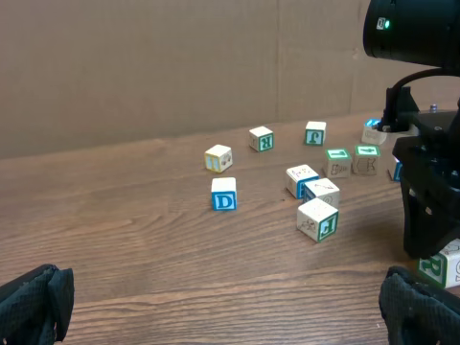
Prompt: If both were the same real size, which would look smaller in the photo: the letter cube near x=450, y=268 or the blue-faced cube near x=223, y=185?
Response: the blue-faced cube

Prompt: To swap the places of the animal-picture cube near x=262, y=134 and the letter cube near x=450, y=268, which way in the image must the animal-picture cube near x=262, y=134 move, left or right?
Response: right

Prompt: From the camera's view, does putting your hand on the left side of the letter cube near x=450, y=268 and pushing move the letter cube near x=450, y=268 toward the blue-faced cube near x=223, y=185?
Response: no

Prompt: In a depth map from this camera where larger values mean farther, would the blue-faced cube near x=223, y=185 have a smaller value than the letter cube near x=450, y=268?
Response: no

Prompt: Which is safer from a crop that removes the top part of the photo, the animal-picture cube near x=262, y=134 or the letter cube near x=450, y=268?
Response: the letter cube

